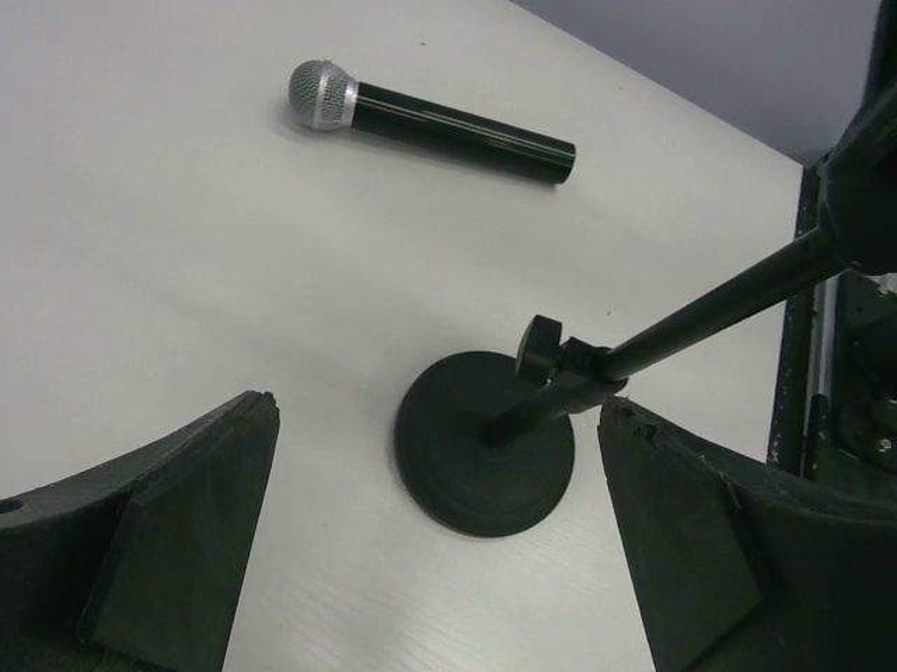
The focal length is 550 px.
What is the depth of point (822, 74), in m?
0.60
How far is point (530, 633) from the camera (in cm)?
30.4
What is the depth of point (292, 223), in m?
0.39
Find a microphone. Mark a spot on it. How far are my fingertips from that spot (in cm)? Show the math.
Where the fingertips would meet: at (437, 406), depth ≈ 14.9 cm
Microphone: at (331, 101), depth ≈ 40.4 cm
Ahead = object depth − fingertip depth = 40.4 − 14.9 = 25.5 cm
Right of the fingertips ≈ -8.4 cm
Down from the fingertips ≈ -19.4 cm
Distance = √(ahead² + right² + down²) = √(25.5² + (-8.4)² + (-19.4)²) = 33.1 cm
